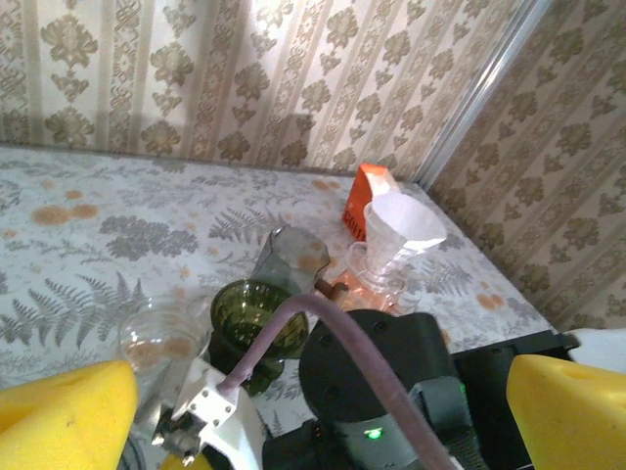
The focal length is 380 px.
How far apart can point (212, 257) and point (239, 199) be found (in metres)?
0.16

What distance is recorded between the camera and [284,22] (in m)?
0.65

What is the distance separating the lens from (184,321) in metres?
0.45

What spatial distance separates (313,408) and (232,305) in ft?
0.89

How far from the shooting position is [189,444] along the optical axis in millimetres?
188

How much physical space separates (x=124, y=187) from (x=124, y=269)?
0.575 ft

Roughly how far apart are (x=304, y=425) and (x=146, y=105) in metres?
0.60

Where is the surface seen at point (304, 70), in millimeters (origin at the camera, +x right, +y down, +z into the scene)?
(-22, -317, 726)

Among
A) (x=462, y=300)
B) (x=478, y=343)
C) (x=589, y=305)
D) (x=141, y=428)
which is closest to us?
(x=141, y=428)

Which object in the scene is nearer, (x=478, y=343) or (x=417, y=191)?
(x=478, y=343)

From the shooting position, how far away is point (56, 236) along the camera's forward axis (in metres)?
0.48

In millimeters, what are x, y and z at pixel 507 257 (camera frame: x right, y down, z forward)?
(454, 51, 902)

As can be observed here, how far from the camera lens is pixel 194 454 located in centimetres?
19.0

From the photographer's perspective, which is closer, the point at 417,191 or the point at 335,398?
the point at 335,398

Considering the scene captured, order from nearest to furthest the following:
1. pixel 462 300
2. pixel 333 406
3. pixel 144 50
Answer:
pixel 333 406
pixel 144 50
pixel 462 300

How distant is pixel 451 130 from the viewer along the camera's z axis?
1.00 m

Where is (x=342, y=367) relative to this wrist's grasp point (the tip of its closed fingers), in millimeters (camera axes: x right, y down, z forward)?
(10, 25, 77)

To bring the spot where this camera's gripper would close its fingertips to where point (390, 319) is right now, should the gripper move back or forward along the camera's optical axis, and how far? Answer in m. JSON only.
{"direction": "forward", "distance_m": 0.087}

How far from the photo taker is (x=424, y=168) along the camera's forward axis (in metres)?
1.07

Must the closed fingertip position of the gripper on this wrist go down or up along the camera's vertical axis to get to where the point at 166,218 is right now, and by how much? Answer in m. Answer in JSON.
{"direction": "up", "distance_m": 0.060}

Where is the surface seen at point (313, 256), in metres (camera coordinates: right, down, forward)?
(-0.004, 0.026, 0.484)

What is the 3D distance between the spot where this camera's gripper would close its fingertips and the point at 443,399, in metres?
0.10

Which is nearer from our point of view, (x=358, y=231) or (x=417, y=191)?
(x=358, y=231)

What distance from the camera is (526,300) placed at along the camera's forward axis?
0.86 meters

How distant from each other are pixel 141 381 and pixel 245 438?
0.23m

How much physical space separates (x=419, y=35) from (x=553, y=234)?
508 millimetres

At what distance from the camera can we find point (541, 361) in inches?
3.28
